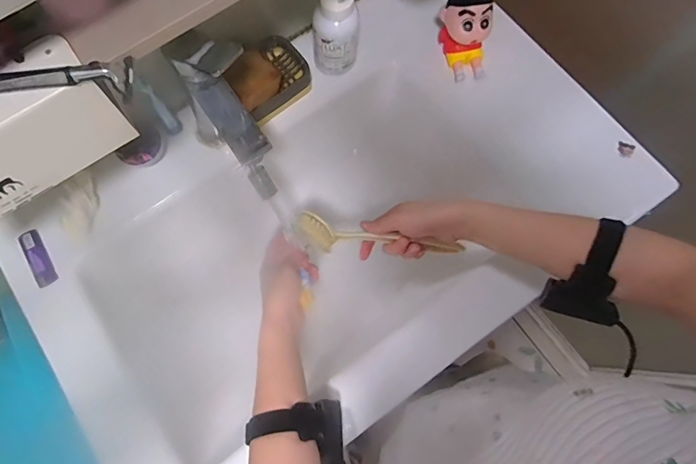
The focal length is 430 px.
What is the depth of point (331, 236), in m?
0.530
